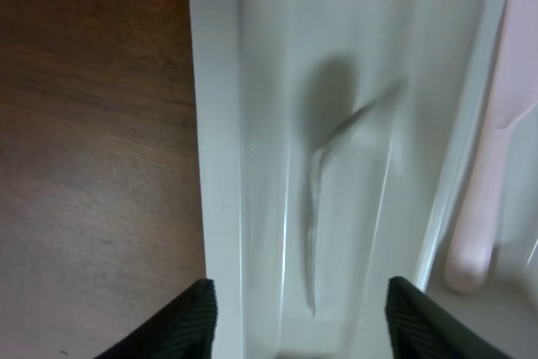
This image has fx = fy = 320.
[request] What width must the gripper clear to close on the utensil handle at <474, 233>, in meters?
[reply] 0.019 m
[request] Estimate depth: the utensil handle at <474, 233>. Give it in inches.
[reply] 6.7 in
